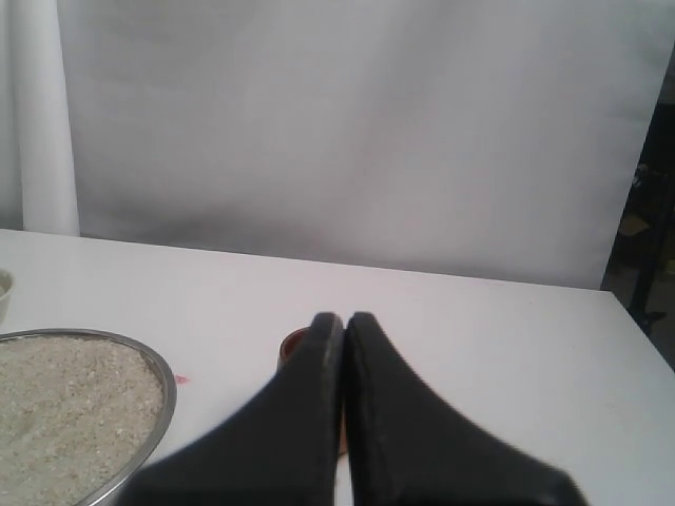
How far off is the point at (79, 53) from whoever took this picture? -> 73.4 centimetres
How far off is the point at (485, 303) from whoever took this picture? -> 65.1 centimetres
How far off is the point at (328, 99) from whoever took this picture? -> 71.1 centimetres
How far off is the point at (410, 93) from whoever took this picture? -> 69.4 centimetres
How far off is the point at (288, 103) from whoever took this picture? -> 72.1 centimetres
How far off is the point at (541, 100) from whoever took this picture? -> 67.5 centimetres
